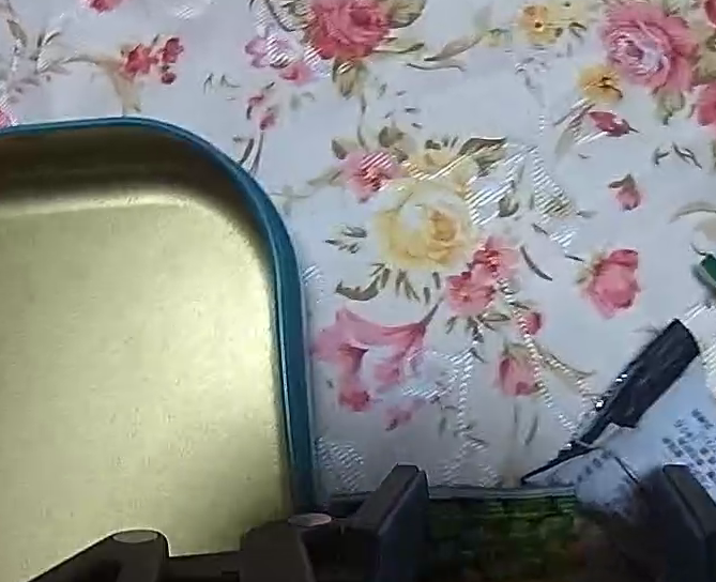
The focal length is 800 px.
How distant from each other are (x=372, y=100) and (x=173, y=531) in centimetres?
11.4

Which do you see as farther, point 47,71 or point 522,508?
point 47,71

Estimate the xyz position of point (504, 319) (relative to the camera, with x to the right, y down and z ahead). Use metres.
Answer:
(0.034, 0.007, 0.185)

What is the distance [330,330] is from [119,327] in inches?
2.03

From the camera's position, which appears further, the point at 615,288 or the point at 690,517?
the point at 615,288

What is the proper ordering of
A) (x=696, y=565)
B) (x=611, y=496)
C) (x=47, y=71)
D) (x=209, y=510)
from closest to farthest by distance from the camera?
(x=696, y=565), (x=611, y=496), (x=209, y=510), (x=47, y=71)

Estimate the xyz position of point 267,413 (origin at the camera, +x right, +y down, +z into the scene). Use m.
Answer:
(-0.021, 0.028, 0.182)

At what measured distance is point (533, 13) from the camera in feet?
0.663

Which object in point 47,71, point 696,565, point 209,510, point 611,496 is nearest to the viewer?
point 696,565

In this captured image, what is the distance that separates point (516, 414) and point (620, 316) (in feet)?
0.115

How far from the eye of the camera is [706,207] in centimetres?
18.8

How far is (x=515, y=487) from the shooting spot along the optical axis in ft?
0.543

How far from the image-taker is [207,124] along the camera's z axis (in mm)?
199

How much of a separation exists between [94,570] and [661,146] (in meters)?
0.166

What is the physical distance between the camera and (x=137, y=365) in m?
0.185

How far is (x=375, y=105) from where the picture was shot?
7.73 inches

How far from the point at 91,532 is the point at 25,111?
0.361ft

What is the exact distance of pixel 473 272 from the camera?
18.8 cm

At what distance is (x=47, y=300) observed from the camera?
189 millimetres

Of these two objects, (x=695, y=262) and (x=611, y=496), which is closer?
(x=611, y=496)

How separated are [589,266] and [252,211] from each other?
3.20 inches

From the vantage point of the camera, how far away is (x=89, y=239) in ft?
0.627

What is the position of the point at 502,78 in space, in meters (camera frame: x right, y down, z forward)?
(0.036, -0.055, 0.197)
